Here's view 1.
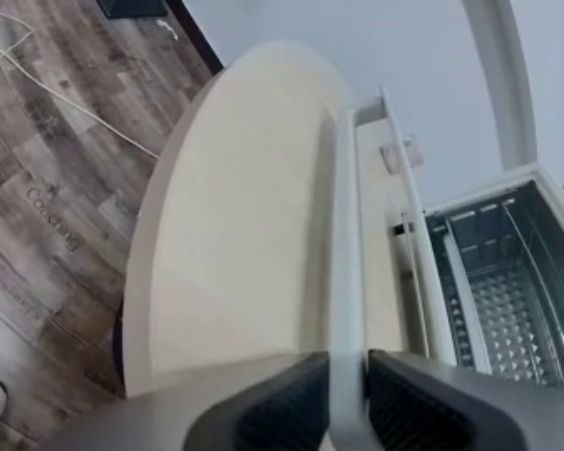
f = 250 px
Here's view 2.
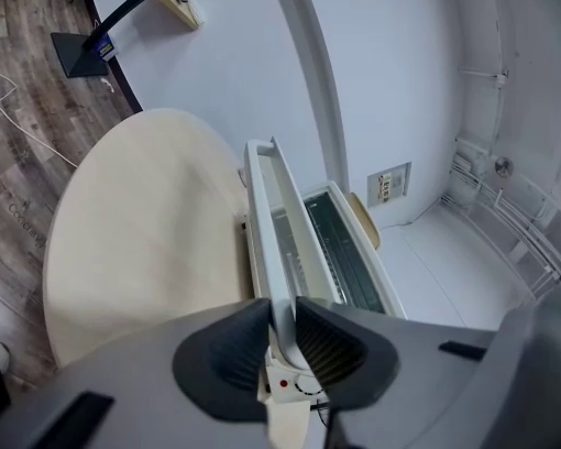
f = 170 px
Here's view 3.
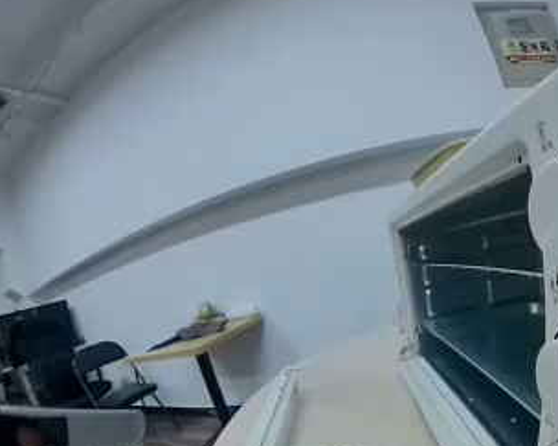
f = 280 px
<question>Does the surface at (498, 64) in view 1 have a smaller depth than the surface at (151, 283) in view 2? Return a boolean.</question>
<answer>False</answer>
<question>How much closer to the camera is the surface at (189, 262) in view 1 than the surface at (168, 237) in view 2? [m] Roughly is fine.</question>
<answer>0.09 m.</answer>
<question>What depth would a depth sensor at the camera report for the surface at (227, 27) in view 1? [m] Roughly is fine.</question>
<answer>Approx. 1.15 m.</answer>
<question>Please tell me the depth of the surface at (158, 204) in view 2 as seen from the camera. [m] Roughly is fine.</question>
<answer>Approx. 0.18 m.</answer>
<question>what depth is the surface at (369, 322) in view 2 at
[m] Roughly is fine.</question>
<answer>Approx. 0.06 m.</answer>
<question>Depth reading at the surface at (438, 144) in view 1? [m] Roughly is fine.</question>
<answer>Approx. 1.17 m.</answer>
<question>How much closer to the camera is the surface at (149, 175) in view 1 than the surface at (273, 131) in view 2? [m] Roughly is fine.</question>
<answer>0.25 m.</answer>
